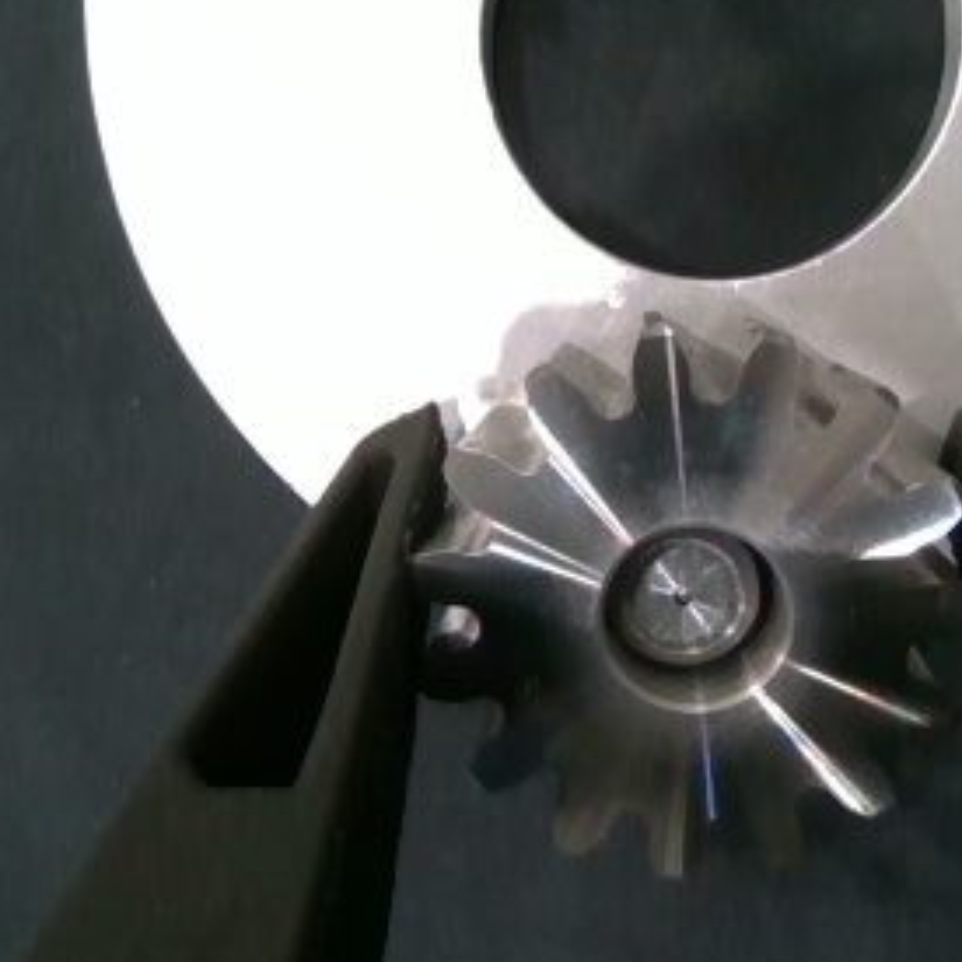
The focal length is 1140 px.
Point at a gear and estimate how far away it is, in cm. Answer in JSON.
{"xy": [687, 575], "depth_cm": 10.1}
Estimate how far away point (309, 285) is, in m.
0.12
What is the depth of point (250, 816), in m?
0.07
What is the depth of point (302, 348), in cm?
12.4
